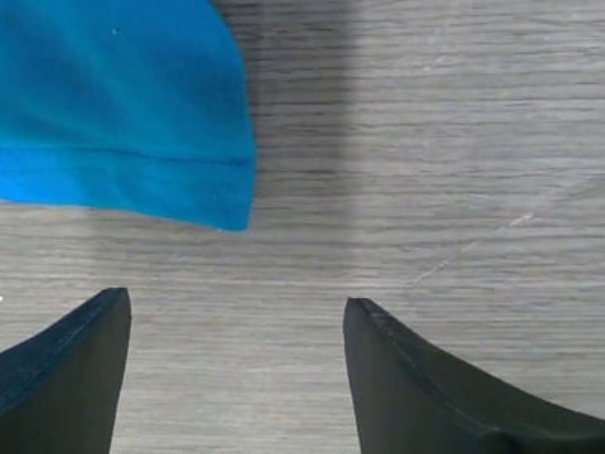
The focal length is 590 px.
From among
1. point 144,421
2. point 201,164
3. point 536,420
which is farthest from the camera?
point 144,421

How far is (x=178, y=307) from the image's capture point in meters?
0.181

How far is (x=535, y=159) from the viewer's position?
0.159 metres

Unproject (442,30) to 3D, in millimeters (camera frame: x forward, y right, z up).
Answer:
(142, 33, 46)

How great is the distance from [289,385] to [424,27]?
0.392 ft

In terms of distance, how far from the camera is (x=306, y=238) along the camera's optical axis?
0.169m

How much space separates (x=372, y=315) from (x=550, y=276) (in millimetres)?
78

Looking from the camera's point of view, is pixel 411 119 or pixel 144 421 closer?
pixel 411 119

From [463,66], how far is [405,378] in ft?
0.281

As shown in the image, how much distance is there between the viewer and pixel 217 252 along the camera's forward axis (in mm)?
171

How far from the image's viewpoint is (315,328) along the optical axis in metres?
0.186

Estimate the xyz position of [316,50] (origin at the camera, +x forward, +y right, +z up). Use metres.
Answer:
(0.144, 0.003, 0.043)

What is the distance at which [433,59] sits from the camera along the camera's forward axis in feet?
0.477

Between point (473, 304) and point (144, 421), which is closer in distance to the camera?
point (473, 304)

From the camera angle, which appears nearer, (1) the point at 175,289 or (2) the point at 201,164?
(2) the point at 201,164

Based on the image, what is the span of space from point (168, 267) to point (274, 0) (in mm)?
81

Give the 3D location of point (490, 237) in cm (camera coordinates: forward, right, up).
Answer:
(17.1, 5.2, -0.3)

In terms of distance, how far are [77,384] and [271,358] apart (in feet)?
0.324

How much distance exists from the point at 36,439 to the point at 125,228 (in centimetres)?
9.3

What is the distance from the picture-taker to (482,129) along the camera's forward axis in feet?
0.508

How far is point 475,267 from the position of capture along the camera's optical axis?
0.576 feet

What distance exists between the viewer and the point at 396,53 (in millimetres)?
145

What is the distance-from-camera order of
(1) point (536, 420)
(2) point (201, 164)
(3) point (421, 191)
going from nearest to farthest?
(1) point (536, 420), (2) point (201, 164), (3) point (421, 191)
